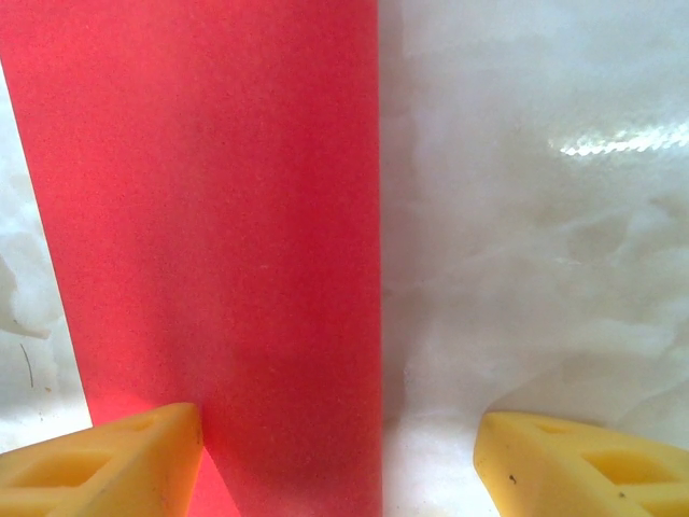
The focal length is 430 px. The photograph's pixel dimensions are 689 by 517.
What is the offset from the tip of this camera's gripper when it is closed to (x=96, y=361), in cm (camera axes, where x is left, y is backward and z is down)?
(6.0, -0.7, -1.2)

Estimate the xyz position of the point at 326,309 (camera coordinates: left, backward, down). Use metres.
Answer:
(0.003, -0.080, 0.009)

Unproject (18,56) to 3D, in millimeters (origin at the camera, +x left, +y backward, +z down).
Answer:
(63, -81, -40)

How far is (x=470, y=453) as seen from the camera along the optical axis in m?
0.088

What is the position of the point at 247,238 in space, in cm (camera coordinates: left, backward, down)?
(1.8, -7.8, -0.5)

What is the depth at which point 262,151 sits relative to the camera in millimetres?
73

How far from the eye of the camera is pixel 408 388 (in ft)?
0.286

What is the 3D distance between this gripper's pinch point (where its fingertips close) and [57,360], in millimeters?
78

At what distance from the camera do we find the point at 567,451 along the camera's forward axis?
67 millimetres

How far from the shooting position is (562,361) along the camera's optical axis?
0.078 meters

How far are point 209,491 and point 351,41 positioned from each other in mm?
105

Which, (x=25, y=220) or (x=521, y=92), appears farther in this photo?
(x=25, y=220)

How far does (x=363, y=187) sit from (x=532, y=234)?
0.099 ft

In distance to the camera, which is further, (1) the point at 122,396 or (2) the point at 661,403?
(1) the point at 122,396

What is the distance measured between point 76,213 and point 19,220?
0.021m

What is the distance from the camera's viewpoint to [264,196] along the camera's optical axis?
7.5 cm

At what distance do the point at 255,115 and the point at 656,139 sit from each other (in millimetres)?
63

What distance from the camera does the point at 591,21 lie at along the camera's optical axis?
6.2 centimetres

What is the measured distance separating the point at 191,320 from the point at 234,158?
35 mm

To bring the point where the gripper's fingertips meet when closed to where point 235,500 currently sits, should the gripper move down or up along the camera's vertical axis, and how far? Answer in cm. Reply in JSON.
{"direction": "down", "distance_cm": 2.2}

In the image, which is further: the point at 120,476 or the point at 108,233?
the point at 108,233

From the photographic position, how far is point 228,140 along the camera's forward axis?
0.242 feet

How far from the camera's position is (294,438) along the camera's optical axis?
89 mm

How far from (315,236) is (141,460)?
4.7 cm

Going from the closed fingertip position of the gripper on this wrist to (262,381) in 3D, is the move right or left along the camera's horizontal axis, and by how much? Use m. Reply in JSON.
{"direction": "left", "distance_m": 0.018}
